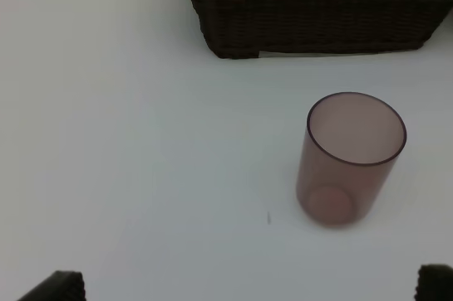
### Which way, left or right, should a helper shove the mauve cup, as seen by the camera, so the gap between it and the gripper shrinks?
left

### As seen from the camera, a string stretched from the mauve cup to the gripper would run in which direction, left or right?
left

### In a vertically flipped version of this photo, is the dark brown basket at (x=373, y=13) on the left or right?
right

